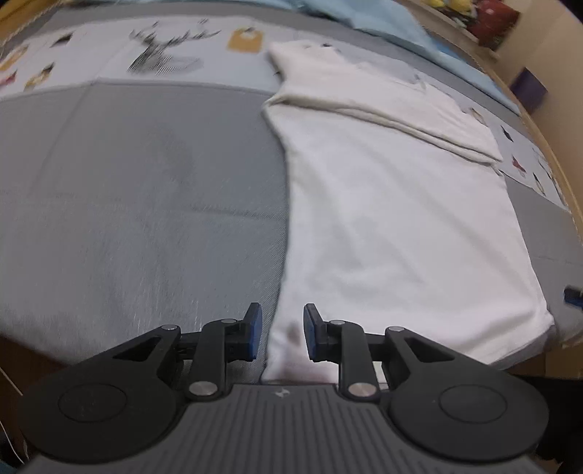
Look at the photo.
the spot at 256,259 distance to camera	235 millimeters
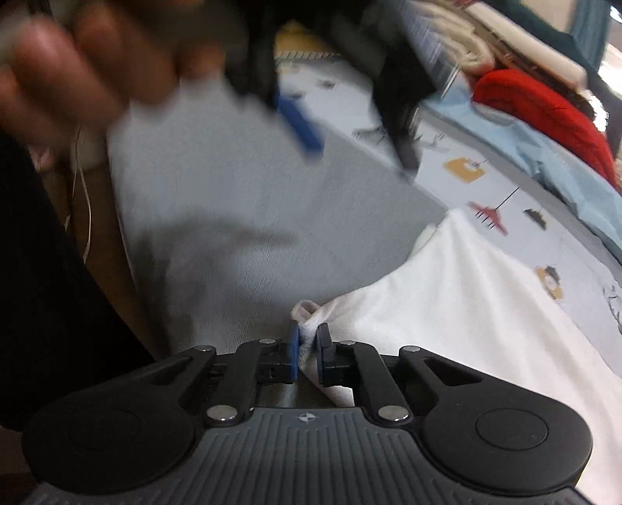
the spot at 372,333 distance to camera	176 millimeters
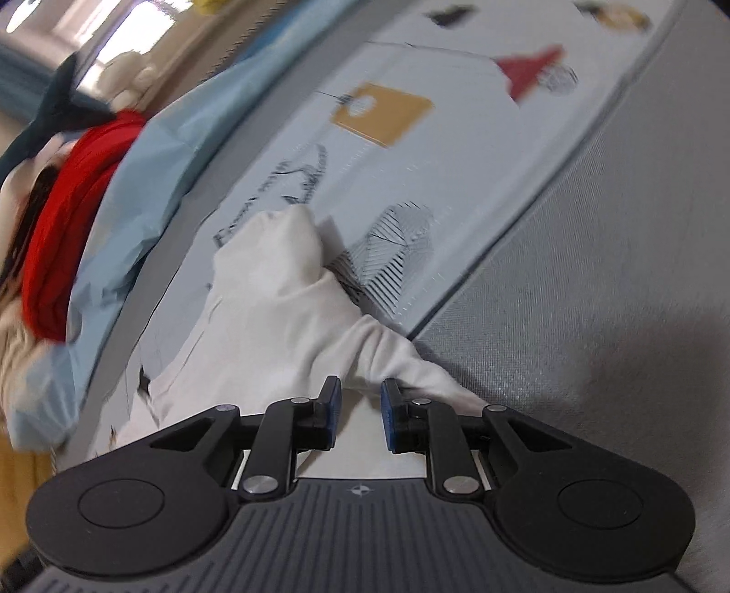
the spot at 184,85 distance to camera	841 millimeters
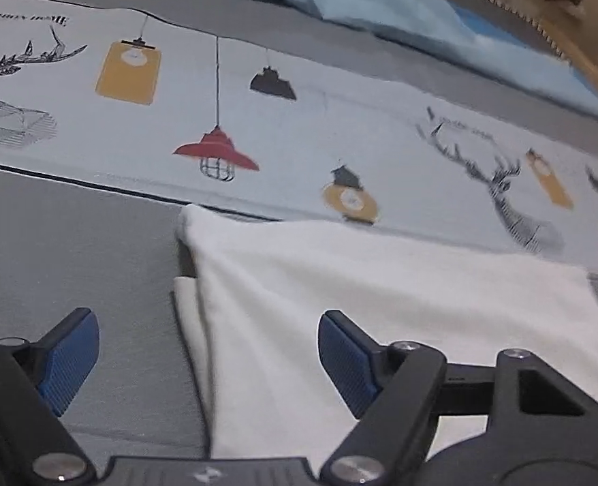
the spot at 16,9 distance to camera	512 millimeters
